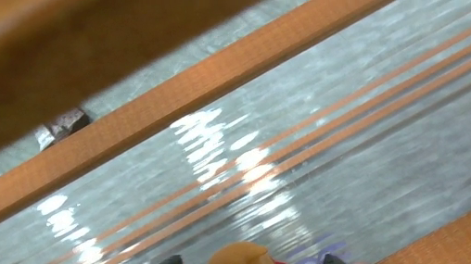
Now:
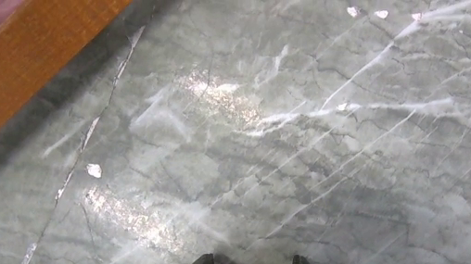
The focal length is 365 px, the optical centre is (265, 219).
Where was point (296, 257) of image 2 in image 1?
on the gripper
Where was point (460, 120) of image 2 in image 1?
out of view
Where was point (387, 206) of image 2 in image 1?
out of view
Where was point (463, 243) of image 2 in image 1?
out of view
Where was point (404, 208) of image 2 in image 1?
out of view
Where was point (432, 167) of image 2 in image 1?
out of view
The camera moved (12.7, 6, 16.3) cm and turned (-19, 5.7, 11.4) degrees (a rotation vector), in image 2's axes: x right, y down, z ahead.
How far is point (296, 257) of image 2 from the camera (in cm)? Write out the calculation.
In image 1: it moves with the camera, so can't triangulate
Depth by eye ≈ 14.5 cm
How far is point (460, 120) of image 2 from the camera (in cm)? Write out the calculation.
In image 1: out of view, so can't triangulate
Depth by eye ≈ 14.2 cm
